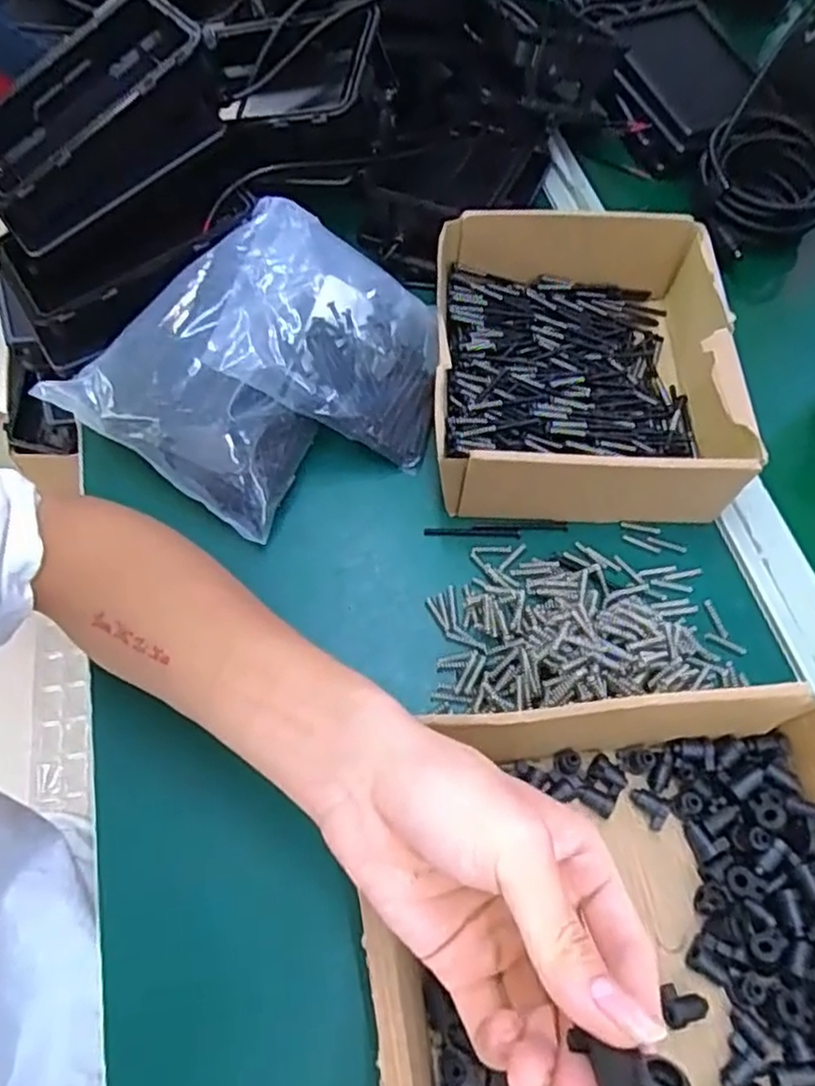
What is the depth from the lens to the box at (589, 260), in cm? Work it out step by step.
Opposite edges: (434, 396), (751, 398)
Real size across the view ≈ 21.6 cm
Size in the image = √((751 − 434)² + (398 − 396)²) = 317 px
Focal length ≈ 700 px
Distance from the camera = focal length × real size ÷ size in the image = 700 × 21.6 ÷ 317 = 47.7 cm
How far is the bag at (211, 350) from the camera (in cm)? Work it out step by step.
Opposite edges: (34, 395), (436, 329)
Real size across the view ≈ 27.0 cm
Size in the image = √((436 − 34)² + (395 − 329)²) = 407 px
Distance from the camera = focal length × real size ÷ size in the image = 700 × 27.0 ÷ 407 = 46.4 cm
